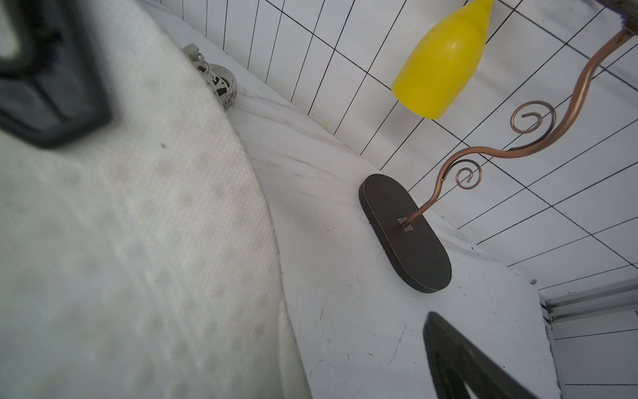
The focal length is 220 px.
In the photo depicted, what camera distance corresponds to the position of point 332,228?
1.181ft

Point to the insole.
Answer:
(138, 225)

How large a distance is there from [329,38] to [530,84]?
0.324m

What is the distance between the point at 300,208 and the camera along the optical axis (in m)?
0.358

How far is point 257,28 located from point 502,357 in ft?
2.328

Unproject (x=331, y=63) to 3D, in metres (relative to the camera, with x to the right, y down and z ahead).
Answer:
(0.042, -0.249, 0.439)

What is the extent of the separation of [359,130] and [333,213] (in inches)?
8.03

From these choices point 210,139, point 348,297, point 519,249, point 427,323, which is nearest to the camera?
point 210,139

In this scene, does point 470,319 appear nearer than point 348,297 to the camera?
No

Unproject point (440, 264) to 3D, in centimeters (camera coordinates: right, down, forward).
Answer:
(22.3, 10.4, 38.1)

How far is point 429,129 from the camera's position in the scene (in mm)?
421

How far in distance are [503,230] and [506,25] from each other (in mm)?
339

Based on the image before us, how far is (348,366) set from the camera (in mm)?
255

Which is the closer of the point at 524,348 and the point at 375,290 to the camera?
the point at 375,290

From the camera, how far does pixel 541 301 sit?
18.80 inches

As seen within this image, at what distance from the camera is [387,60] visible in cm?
39.5

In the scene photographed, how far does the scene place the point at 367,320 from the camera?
295 millimetres

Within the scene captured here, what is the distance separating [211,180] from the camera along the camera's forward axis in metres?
0.061
